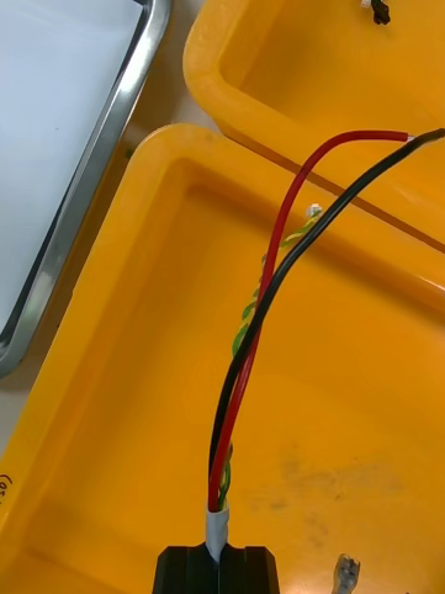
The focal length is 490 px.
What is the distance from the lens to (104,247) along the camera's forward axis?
0.223 metres

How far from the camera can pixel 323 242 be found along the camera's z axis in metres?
0.256

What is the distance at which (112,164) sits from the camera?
0.928ft

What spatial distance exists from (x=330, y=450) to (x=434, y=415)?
0.067m

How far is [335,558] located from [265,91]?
29.3cm

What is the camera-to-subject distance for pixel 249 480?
0.305 m

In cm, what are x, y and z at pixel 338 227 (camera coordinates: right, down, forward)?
(5.1, -3.1, 21.9)

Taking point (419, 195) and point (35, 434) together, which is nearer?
point (419, 195)

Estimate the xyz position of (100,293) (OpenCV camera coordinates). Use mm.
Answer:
(-57, -1, 227)

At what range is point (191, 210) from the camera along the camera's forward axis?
284 mm

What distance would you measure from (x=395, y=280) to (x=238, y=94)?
0.123 meters

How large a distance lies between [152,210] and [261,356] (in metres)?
0.117

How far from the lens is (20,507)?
0.864 feet

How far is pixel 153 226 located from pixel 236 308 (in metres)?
0.075

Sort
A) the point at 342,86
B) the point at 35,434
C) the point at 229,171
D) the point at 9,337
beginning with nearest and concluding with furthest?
the point at 229,171, the point at 35,434, the point at 342,86, the point at 9,337

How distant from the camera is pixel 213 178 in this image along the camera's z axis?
229 mm

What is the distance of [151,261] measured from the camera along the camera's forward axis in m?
0.285

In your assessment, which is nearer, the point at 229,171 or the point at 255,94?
the point at 229,171

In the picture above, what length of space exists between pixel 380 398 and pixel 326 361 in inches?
1.63

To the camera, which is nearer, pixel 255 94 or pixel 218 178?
pixel 218 178

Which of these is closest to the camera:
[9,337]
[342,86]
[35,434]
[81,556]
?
[35,434]

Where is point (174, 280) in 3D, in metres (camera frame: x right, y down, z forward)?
(-0.028, -0.010, 0.290)

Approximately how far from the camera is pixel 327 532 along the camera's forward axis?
12.15 inches
